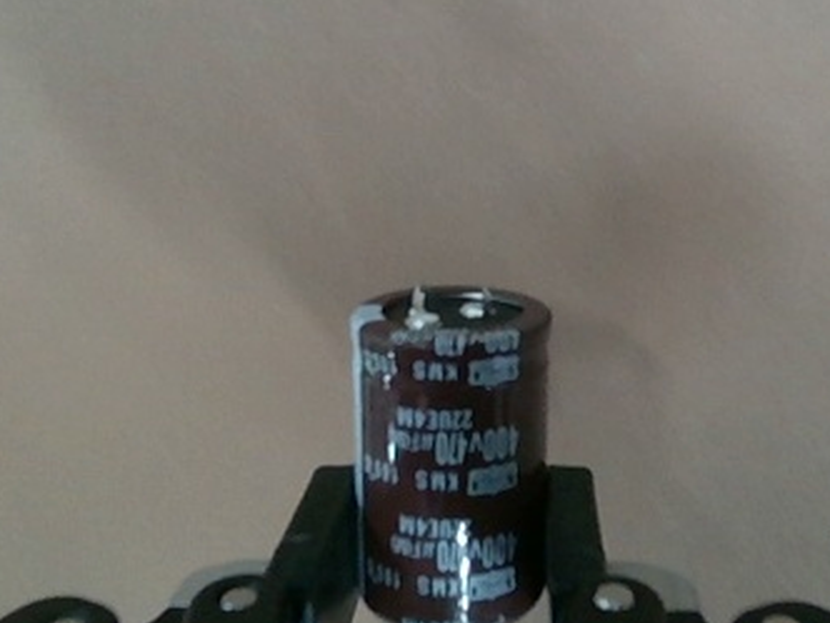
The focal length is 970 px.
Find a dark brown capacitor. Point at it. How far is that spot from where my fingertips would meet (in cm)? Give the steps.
Where the fingertips would meet: at (449, 557), depth ≈ 16.4 cm
Dark brown capacitor: at (448, 456), depth ≈ 13.5 cm
Forward = object depth − fingertip depth = 13.5 − 16.4 = -2.9 cm
Right of the fingertips ≈ 0.2 cm
Down from the fingertips ≈ -2.5 cm
Total distance = √(forward² + right² + down²) = √((-2.9)² + 0.2² + (-2.5)²) = 3.8 cm
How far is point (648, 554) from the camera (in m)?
0.20
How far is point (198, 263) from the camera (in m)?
0.21
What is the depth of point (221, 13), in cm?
20.0
